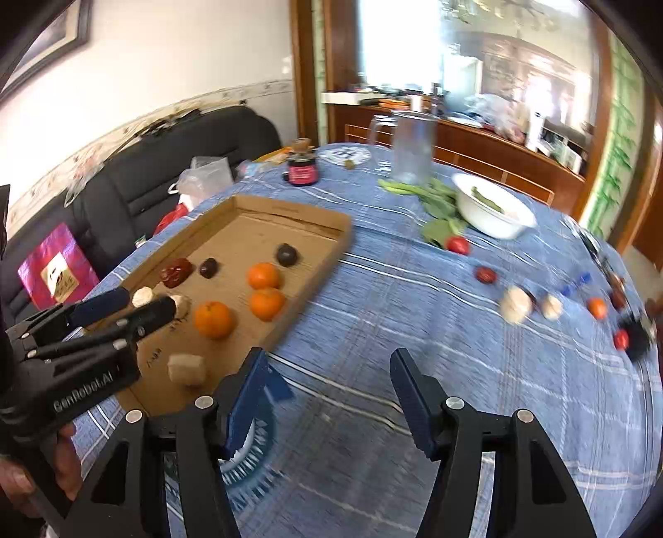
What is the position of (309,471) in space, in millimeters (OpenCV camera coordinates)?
(-13, 133, 145)

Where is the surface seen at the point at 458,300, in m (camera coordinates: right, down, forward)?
(0.142, 0.016, 0.249)

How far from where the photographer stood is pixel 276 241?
32.9 cm

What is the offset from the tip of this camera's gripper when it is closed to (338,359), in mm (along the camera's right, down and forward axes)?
(8, 27, 82)

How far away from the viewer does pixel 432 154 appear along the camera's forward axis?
1.242 ft

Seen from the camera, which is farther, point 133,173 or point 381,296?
point 133,173

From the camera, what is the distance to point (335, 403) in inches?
7.22

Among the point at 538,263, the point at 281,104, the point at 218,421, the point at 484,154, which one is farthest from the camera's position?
the point at 281,104

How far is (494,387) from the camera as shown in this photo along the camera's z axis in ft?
0.588

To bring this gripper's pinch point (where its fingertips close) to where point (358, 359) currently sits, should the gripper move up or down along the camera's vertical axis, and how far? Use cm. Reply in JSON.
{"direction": "down", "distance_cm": 2.6}

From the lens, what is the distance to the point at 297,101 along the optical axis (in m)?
1.194

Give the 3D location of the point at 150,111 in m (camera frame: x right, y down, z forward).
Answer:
(-0.885, -0.870, 0.813)

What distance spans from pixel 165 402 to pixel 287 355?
0.124 meters

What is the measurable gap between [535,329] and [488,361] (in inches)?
3.53

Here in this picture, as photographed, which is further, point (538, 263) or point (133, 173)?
point (133, 173)

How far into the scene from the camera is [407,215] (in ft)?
1.177

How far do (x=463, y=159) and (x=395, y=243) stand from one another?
2.419 feet

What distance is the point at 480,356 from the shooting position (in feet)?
0.663

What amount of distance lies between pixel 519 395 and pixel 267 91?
5.795 ft

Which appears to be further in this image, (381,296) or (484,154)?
(484,154)

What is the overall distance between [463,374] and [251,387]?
0.185 meters

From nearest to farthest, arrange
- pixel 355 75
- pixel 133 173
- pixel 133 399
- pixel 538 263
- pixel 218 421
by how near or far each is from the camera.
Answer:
pixel 218 421 → pixel 133 399 → pixel 538 263 → pixel 133 173 → pixel 355 75

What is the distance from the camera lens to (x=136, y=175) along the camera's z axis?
780 mm

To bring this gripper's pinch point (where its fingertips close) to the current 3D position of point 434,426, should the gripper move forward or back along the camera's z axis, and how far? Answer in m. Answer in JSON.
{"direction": "back", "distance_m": 0.063}

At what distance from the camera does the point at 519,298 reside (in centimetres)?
21.2

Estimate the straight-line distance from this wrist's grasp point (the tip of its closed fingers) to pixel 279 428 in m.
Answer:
0.091

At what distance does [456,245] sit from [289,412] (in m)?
0.264
